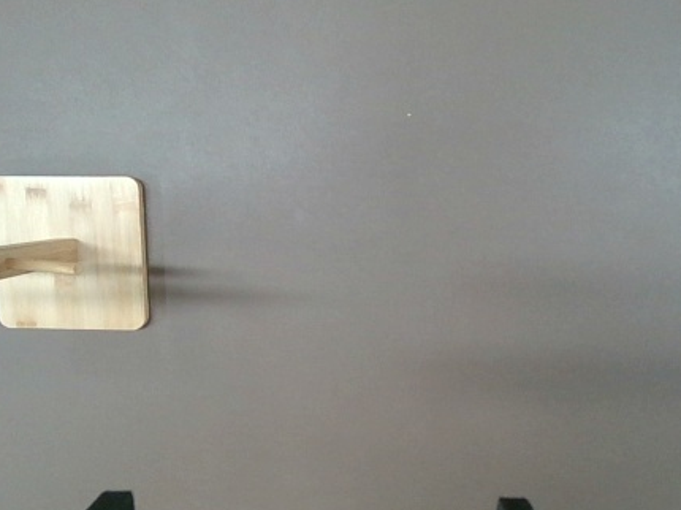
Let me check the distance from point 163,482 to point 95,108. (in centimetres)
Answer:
40.9
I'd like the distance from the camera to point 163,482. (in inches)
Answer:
26.7
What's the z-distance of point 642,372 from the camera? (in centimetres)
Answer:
63.9
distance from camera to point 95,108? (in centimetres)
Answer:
64.3
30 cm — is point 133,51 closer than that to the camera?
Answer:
no
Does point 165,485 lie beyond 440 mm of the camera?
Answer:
yes
